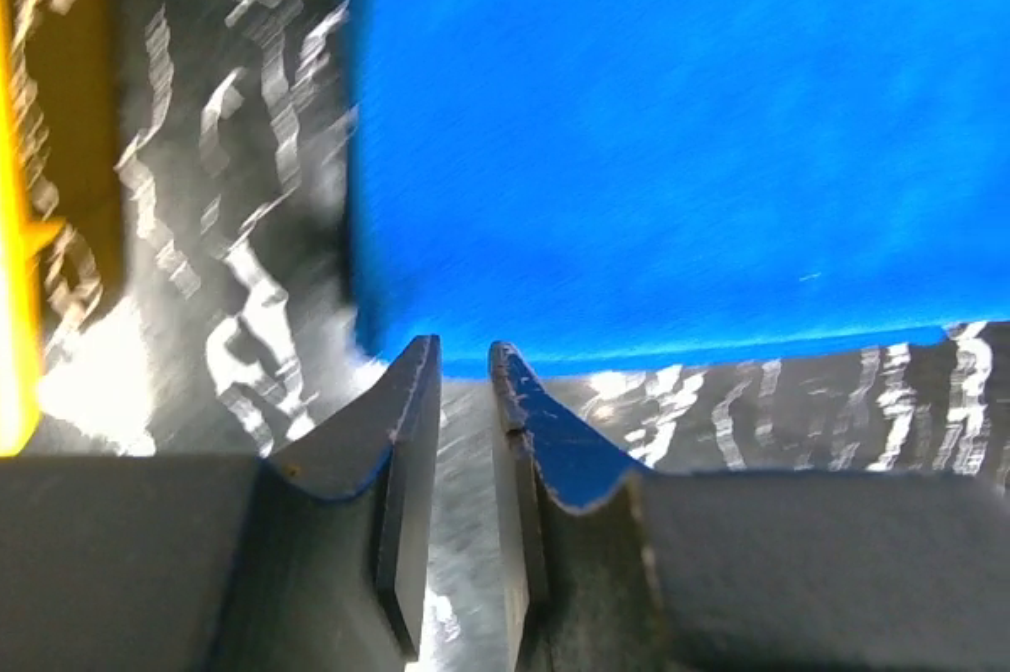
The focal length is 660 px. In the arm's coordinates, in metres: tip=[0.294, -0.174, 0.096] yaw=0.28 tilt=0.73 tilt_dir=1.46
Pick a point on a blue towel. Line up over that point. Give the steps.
Blue towel: at (685, 108)
Where the gripper would land: (390, 283)
Gap right in the picture ≈ 0.112 m
Gap up in the picture ≈ 0.060 m
Picture right, in the arm's axes = (cos(yaw), sin(yaw)) = (cos(0.28), sin(0.28)) = (0.961, 0.276)
Picture up, in the arm's axes = (-sin(yaw), cos(yaw)) = (-0.276, 0.961)
Move = gap right * picture right + gap up * picture up = 0.112 * (0.961, 0.276) + 0.060 * (-0.276, 0.961) = (0.091, 0.089) m
Target = tip + move = (0.294, -0.174) + (0.091, 0.089) = (0.385, -0.085) m
Distance to move = sqrt(0.091^2 + 0.089^2) = 0.127 m
Lined up already (within 0.02 m)? 0.127 >= 0.02, so no
